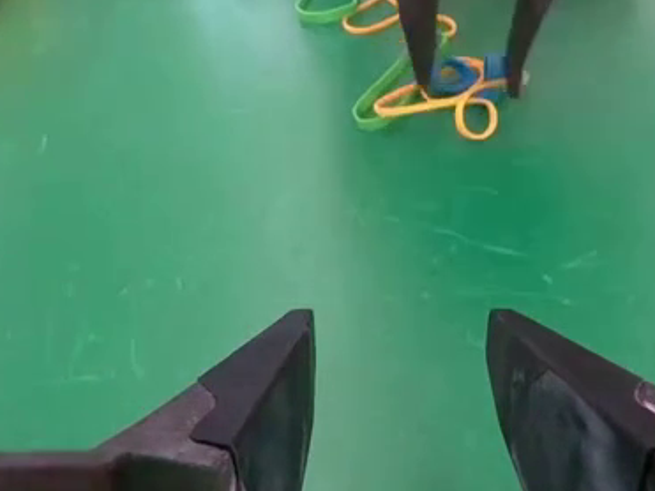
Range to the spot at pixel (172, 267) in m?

0.24 m

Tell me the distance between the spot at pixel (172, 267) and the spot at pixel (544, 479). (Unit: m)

0.19 m

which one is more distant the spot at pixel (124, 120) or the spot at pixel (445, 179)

the spot at pixel (124, 120)

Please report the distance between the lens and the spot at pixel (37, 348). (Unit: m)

0.22 m

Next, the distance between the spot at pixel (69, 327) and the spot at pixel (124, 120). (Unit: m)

0.13 m

